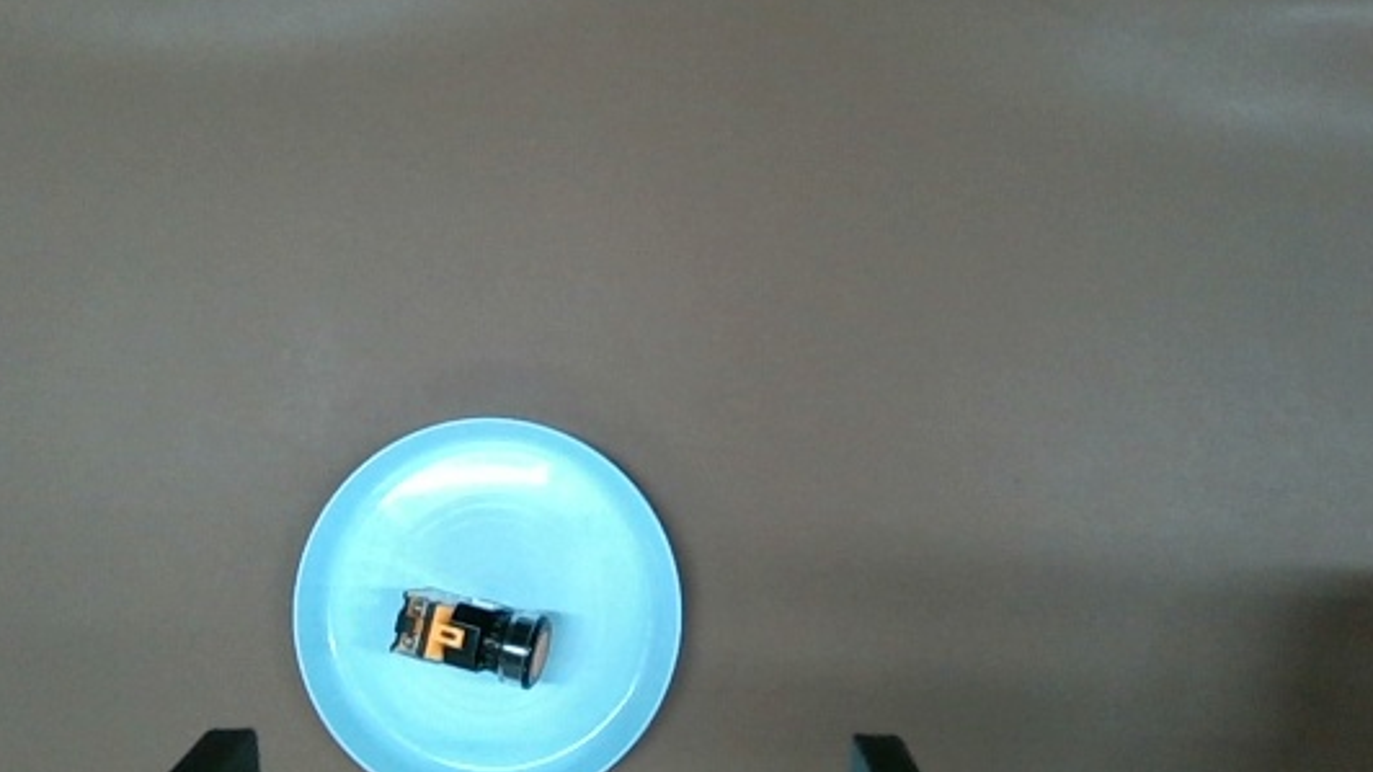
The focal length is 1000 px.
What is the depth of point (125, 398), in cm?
51.0
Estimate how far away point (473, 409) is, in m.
0.502
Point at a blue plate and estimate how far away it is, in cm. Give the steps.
Pixel: (496, 509)
Opposite edges: (295, 615), (680, 615)
Apparent size = 680 - 295 = 385 px
True size: about 18.5 cm
Depth = focal length * true size / apparent size = 1000 * 18.5 / 385 = 48.1 cm
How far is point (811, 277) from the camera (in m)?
0.500
